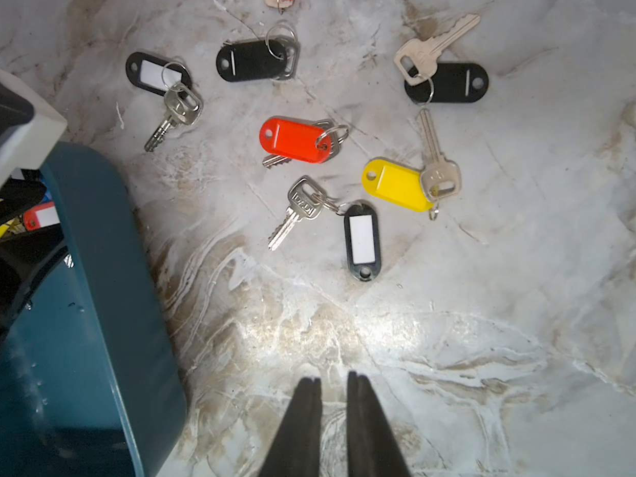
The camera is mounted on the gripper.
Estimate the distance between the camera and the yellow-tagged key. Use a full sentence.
The estimated depth of the yellow-tagged key from the camera is 218 millimeters.
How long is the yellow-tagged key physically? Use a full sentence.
The actual length of the yellow-tagged key is close to 40 millimeters.
